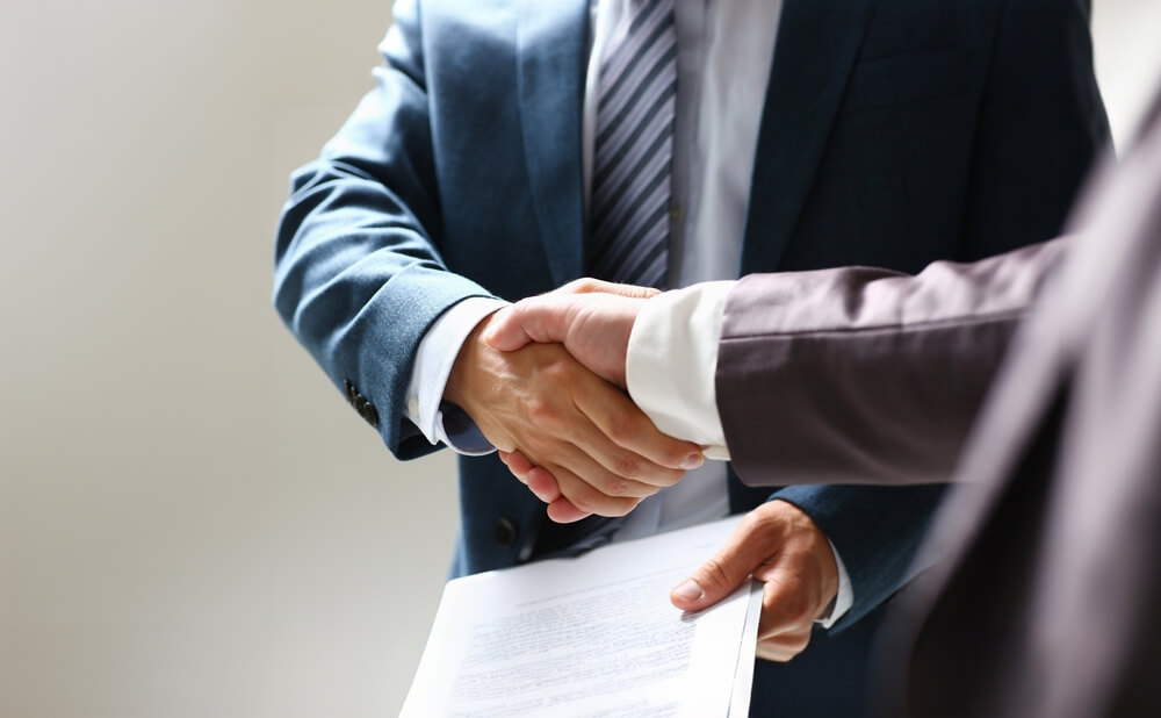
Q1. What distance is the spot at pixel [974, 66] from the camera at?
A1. Around 114.6cm.

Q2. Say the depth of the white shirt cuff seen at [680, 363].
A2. Around 100.6cm.

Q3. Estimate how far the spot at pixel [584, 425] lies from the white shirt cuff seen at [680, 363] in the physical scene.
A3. Around 11.6cm.

